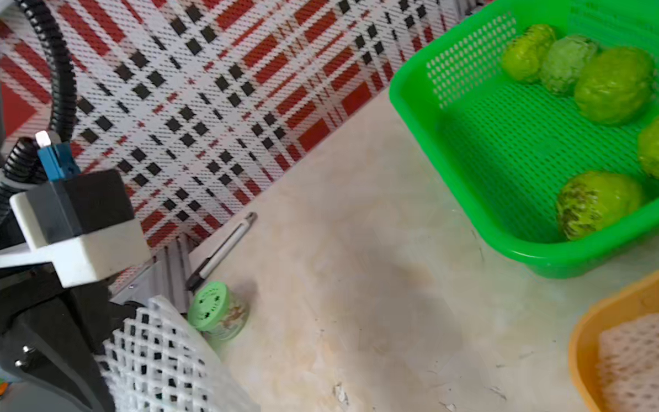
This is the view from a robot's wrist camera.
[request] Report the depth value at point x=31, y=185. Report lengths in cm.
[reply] 18.6 centimeters
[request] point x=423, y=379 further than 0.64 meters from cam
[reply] nope
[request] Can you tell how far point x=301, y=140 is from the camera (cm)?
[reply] 79.0 centimeters
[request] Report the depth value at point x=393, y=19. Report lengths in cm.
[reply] 75.8 centimeters
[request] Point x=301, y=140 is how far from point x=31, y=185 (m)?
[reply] 0.622 meters
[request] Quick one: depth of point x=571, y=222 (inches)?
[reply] 12.8 inches
